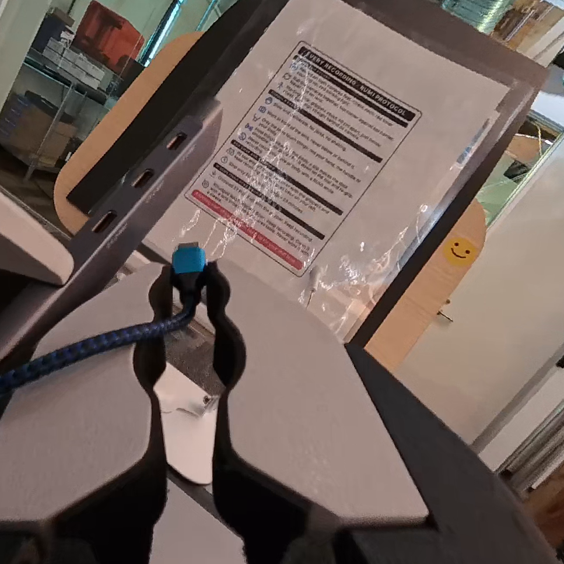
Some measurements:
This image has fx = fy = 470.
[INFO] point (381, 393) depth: 8.9 centimeters
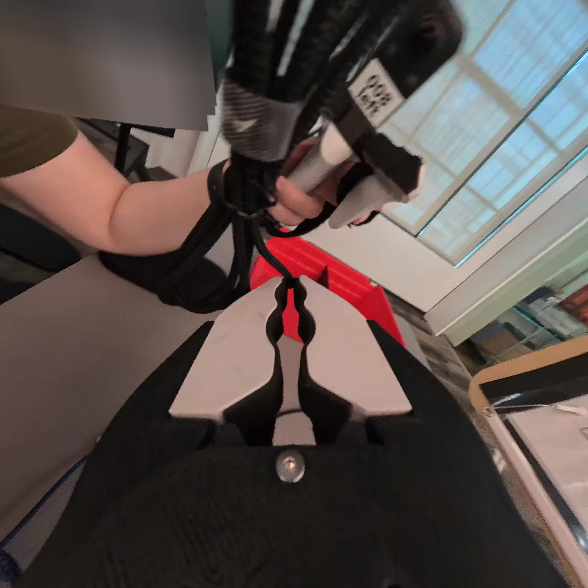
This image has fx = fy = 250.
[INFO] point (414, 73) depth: 18.6 centimeters
